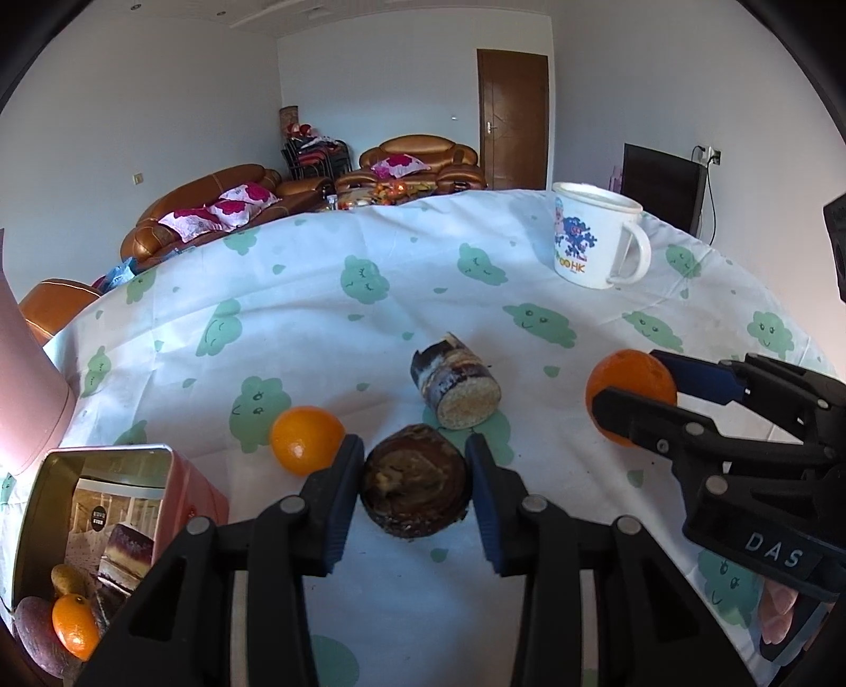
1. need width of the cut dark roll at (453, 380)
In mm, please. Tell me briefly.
36 mm wide.
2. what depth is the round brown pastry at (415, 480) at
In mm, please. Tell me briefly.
About 96 mm from the camera.
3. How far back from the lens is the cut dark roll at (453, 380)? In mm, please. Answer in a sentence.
Its depth is about 156 mm.
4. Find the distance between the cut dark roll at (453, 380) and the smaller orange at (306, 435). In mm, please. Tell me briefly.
Looks like 75 mm.
